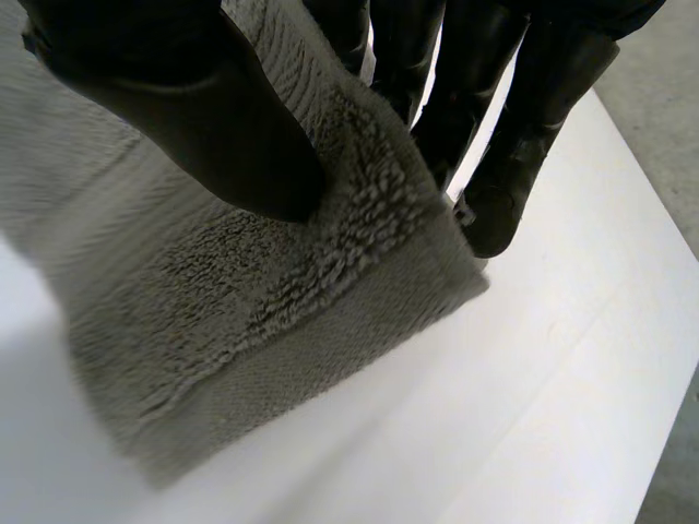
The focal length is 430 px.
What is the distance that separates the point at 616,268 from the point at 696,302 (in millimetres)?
179

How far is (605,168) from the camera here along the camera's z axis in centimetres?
50.2

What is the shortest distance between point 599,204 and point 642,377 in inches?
7.07

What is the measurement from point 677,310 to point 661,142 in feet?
0.718

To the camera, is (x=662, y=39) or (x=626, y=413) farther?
(x=662, y=39)

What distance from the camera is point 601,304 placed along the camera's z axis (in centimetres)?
39.5

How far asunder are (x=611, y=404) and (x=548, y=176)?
0.213 m

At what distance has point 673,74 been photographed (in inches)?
20.17

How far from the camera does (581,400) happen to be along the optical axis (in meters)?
0.339

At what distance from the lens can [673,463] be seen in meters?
0.697

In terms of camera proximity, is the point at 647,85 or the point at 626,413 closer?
the point at 626,413

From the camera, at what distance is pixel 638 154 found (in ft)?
1.857

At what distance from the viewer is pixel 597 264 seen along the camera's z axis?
1.358 feet

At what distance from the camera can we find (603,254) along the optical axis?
0.427 m

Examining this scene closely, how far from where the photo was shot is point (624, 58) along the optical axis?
1.766ft

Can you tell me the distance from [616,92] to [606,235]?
239 millimetres

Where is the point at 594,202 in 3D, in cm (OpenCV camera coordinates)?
(26.6, -6.0, 45.6)

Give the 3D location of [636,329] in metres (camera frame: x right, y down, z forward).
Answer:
(0.284, 0.069, 0.416)

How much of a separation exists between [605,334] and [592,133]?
0.871 feet

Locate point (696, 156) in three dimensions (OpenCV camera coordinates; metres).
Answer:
(0.433, -0.126, 0.526)
